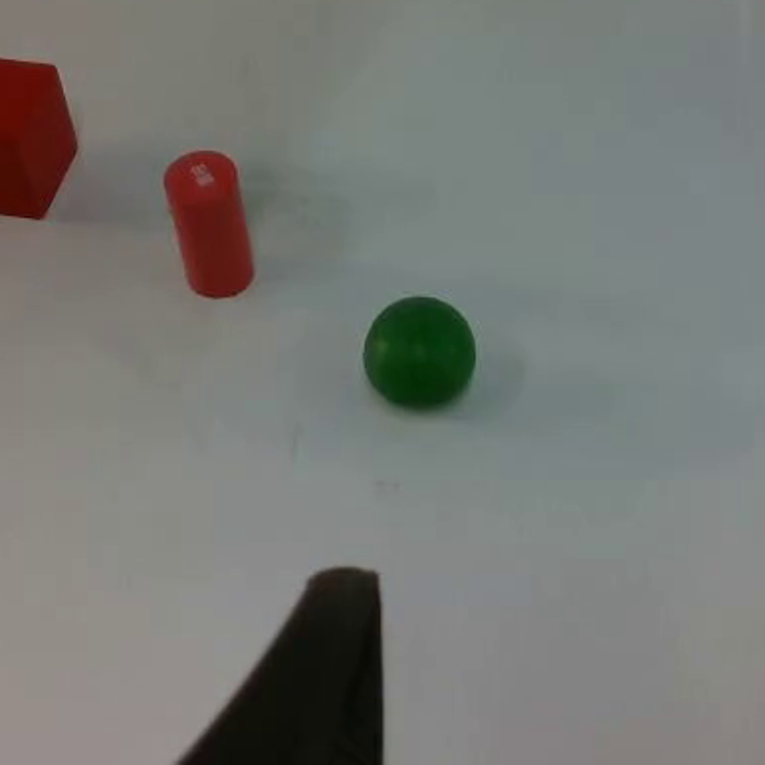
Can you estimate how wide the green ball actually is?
0.042 m
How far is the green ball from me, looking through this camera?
0.451 m
